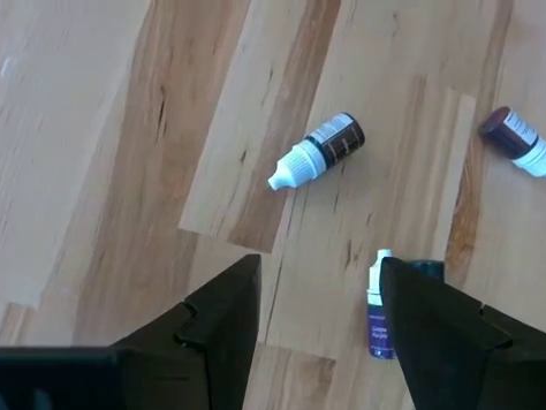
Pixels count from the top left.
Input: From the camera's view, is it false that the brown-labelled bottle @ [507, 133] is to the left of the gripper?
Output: yes
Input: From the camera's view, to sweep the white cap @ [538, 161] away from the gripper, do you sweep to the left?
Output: no
